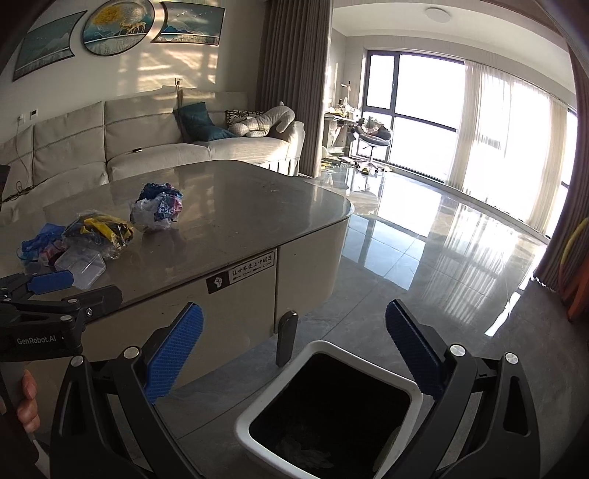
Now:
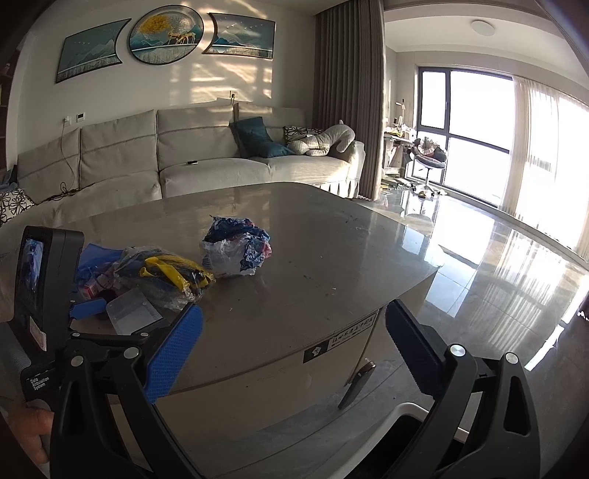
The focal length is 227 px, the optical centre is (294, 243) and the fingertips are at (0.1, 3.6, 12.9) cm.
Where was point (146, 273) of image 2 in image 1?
[85, 231]
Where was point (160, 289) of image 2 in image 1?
[95, 243]
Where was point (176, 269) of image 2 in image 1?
[106, 224]
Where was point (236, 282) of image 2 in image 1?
[158, 236]
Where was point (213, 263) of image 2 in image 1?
[136, 217]
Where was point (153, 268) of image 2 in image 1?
[90, 226]
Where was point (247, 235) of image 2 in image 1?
[163, 194]
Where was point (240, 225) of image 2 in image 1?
[160, 188]
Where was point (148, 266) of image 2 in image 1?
[86, 225]
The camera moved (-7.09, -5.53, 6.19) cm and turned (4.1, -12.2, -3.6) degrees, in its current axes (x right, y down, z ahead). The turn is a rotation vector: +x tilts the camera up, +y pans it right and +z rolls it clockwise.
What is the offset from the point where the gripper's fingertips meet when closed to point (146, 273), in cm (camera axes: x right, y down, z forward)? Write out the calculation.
In image 1: (85, 231)
Lens distortion: too large to triangulate
Estimated depth: about 22.5 cm
Right of the camera: about -17.5 cm
Down from the camera: about 3.6 cm
Offset = (right, down, depth) - fingertips = (-17.5, 3.6, 22.5) - (0.1, 3.6, 12.9) = (-17.6, 0.0, 9.6) cm
Is that point where the fingertips would close? no
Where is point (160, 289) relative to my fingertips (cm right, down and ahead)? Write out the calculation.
In image 1: (95, 243)
Lens distortion: too large to triangulate
Estimated depth: about 22.4 cm
Right of the camera: about -15.4 cm
Down from the camera: about 5.4 cm
Offset = (right, down, depth) - fingertips = (-15.4, 5.4, 22.4) - (0.1, 3.6, 12.9) = (-15.5, 1.8, 9.5) cm
Is that point where the fingertips would close? no
